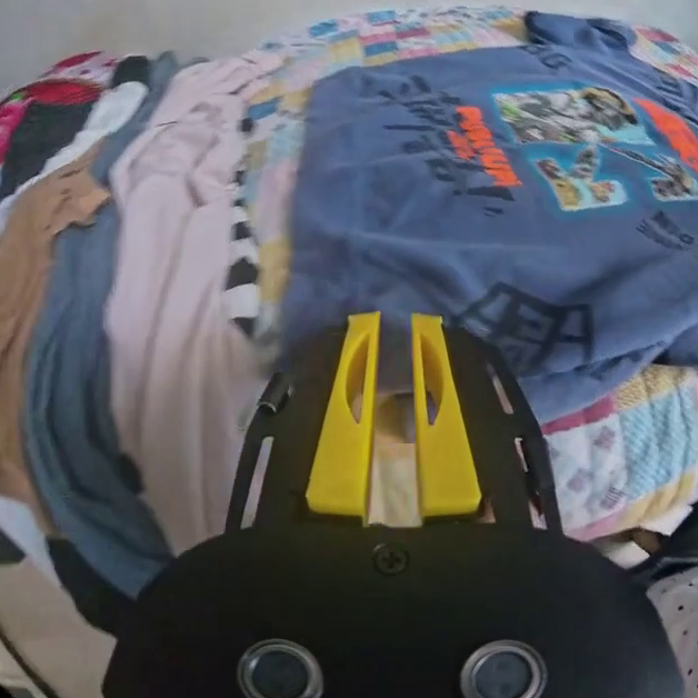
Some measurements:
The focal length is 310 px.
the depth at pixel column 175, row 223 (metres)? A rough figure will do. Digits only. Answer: 0.25
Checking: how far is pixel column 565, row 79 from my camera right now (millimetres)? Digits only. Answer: 229
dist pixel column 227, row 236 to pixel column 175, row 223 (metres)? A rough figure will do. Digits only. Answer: 0.05
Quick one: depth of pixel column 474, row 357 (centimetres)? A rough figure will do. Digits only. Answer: 9
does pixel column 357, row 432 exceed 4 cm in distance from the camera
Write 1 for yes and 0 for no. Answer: 1
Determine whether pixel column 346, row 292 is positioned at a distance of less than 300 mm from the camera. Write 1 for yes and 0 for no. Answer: 1
